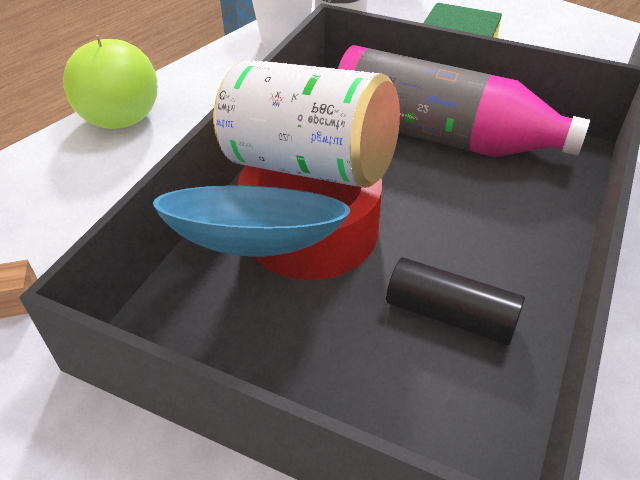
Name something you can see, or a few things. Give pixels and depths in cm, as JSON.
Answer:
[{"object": "bottle", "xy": [469, 106], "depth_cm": 50.5}, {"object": "can", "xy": [308, 121], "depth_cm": 38.6}]

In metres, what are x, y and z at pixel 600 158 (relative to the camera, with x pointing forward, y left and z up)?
(0.541, -0.245, 0.071)

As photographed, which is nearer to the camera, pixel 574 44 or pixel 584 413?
pixel 584 413

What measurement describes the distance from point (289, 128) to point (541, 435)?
0.239 metres

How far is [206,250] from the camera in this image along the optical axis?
18.52 inches

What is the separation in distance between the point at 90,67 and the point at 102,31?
1.822 meters

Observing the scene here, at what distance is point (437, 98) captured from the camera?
0.513 meters

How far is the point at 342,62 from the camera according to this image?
0.541 m

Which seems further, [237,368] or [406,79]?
[406,79]

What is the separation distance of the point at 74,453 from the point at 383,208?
28.2cm

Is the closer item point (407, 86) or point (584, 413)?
point (584, 413)

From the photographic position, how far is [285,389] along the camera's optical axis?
0.386m

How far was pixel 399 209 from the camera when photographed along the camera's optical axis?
0.499m

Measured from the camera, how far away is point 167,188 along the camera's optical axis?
17.33 inches

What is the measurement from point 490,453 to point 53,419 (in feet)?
0.856

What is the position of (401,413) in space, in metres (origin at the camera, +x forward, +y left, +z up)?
(0.374, -0.049, -0.104)

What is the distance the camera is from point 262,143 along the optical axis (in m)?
0.408

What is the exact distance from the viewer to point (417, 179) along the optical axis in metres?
0.525
